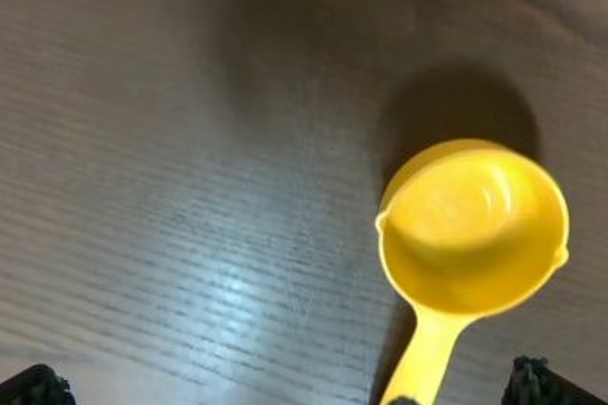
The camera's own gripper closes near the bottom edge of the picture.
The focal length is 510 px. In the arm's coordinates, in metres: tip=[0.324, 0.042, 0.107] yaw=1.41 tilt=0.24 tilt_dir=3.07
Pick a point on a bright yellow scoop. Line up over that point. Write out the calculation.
Bright yellow scoop: pixel (470, 219)
Going straight down, the gripper lands at: (295, 241)
Offset right in the picture ~ 0.070 m
Offset up in the picture ~ 0.011 m
Picture right, in the arm's axes = (cos(yaw), sin(yaw)) = (cos(1.41), sin(1.41)) = (0.160, 0.987)
Picture up, in the arm's axes = (-sin(yaw), cos(yaw)) = (-0.987, 0.160)
Move = offset right * picture right + offset up * picture up = 0.070 * (0.160, 0.987) + 0.011 * (-0.987, 0.160) = (0.000, 0.071) m
Target = tip + move = (0.324, 0.042) + (0.000, 0.071) = (0.324, 0.113) m
Distance to move = sqrt(0.000**2 + 0.071**2) = 0.071 m
Lined up already (within 0.02 m)? 0.071 >= 0.02, so no
